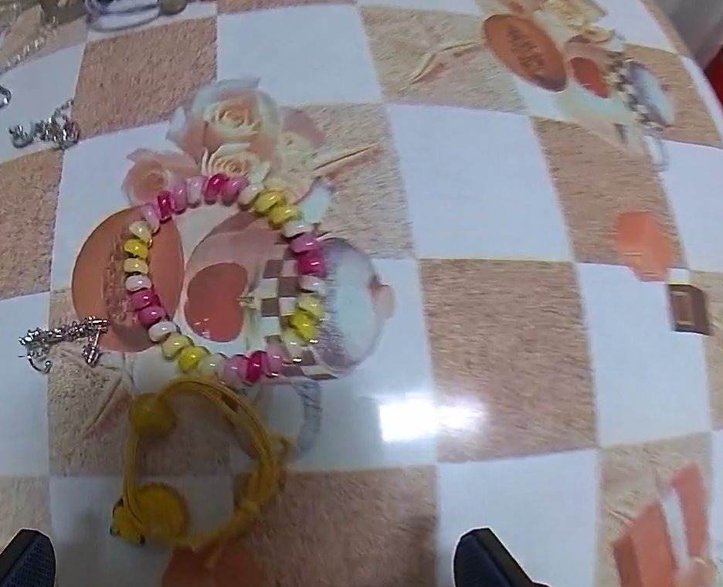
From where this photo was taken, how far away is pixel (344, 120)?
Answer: Roughly 17.7 cm.
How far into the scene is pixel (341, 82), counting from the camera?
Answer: Roughly 18.3 cm.
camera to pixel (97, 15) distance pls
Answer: Roughly 19.2 cm.
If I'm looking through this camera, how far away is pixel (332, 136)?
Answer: Roughly 17.4 cm.
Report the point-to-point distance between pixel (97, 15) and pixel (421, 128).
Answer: Roughly 17.4 cm.
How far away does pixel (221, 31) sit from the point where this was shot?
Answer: Roughly 18.9 cm.
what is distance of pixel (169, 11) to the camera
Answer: Roughly 19.3 cm.
